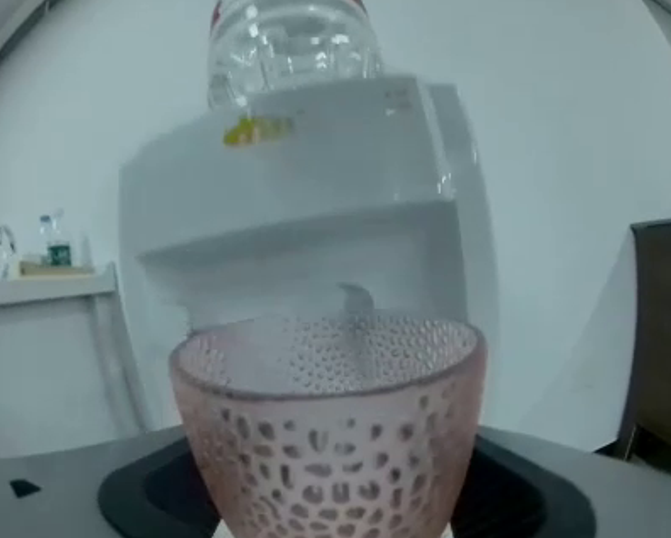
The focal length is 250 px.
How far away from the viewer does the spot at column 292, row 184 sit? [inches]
6.5 inches

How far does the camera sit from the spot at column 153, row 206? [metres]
0.181 metres

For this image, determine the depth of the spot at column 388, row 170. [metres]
0.159 metres

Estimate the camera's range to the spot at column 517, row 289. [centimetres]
45.8 centimetres

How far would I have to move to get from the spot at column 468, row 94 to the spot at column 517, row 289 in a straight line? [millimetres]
435 millimetres

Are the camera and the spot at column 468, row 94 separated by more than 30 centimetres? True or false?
true

